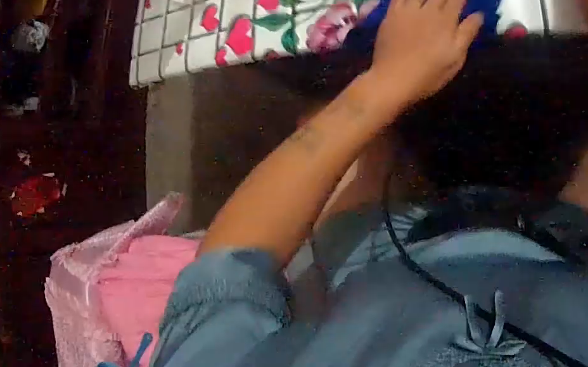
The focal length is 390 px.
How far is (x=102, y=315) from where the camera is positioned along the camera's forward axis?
694mm

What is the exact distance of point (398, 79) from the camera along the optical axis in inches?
14.00

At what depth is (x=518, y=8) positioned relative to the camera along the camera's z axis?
0.334 metres

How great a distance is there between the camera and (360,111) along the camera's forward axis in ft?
1.154

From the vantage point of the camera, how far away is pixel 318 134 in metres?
0.352
